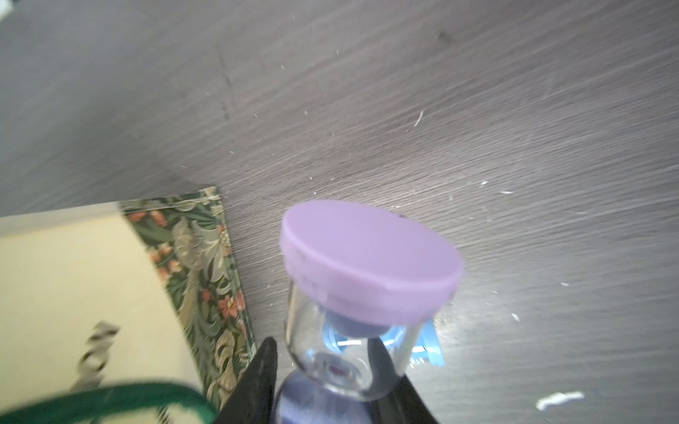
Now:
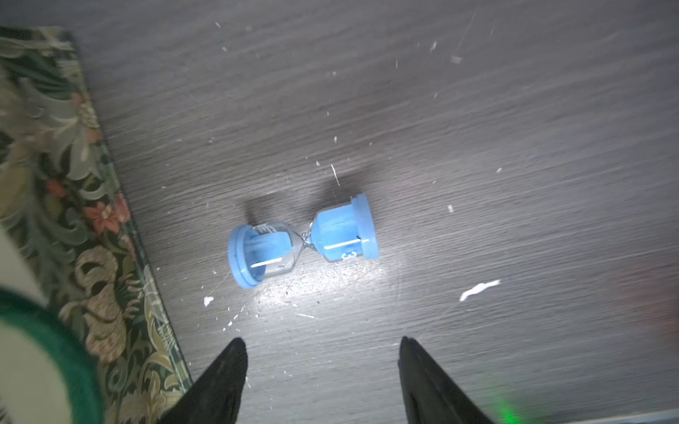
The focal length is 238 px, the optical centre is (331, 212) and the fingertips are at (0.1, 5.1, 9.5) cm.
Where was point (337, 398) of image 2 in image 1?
out of view
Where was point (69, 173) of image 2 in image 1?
[211, 278]
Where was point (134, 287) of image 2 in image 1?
[244, 359]
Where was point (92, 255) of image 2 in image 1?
[222, 339]
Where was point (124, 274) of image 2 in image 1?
[238, 348]
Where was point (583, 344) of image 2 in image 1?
out of view
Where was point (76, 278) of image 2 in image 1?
[215, 361]
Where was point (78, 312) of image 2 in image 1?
[216, 388]
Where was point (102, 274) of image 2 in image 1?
[227, 351]
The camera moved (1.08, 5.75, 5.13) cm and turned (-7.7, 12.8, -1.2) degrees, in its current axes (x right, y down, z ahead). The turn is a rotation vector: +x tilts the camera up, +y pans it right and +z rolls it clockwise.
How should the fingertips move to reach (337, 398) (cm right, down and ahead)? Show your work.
Match in image 1: out of view, so can't triangulate
Estimated depth ≈ 23.4 cm
Right of the camera ≈ 0.5 cm
Down from the camera ≈ 17.0 cm
From the fingertips = (right, down, depth) - fingertips = (0.5, 17.0, 23.4) - (0.1, 5.1, 9.5) = (0.4, 11.9, 13.9) cm
Between the fingers? no
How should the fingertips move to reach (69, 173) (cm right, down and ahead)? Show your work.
Match in image 1: (211, 278)
Lens distortion: small, but non-square pixels can throw off triangulation
Estimated depth ≈ 17.4 cm
Right of the camera ≈ -19.3 cm
Down from the camera ≈ -2.7 cm
From the fingertips = (right, down, depth) - fingertips = (-19.3, -2.7, 17.4) - (0.1, 5.1, 9.5) = (-19.4, -7.8, 7.9) cm
Between the fingers? no
